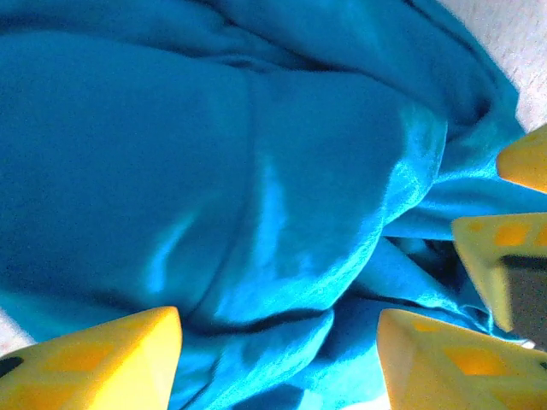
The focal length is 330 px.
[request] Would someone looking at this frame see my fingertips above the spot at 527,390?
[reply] Yes
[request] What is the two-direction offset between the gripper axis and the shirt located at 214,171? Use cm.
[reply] Left 2.4 centimeters, then up 2.8 centimeters
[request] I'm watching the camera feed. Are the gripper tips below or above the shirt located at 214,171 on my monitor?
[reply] Below
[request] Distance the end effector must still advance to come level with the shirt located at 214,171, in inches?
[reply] 1.8 inches
